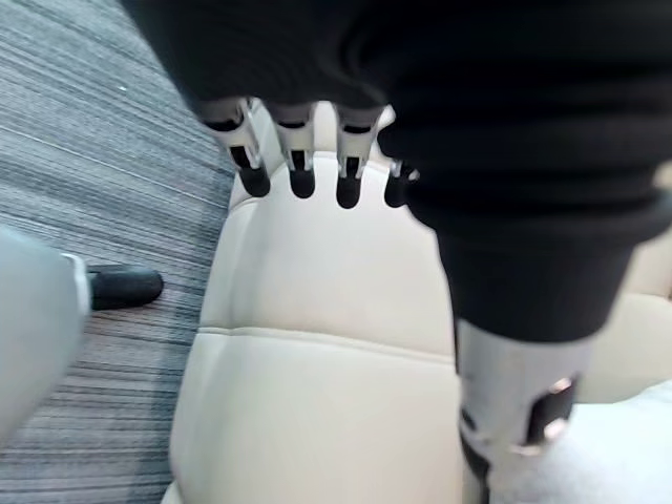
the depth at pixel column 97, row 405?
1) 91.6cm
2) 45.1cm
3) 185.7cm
2) 45.1cm
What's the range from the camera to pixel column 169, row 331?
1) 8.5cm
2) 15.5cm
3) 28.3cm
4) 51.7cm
4) 51.7cm
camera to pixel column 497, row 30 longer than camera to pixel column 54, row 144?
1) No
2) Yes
1) No
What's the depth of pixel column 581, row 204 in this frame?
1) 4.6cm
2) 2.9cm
1) 4.6cm
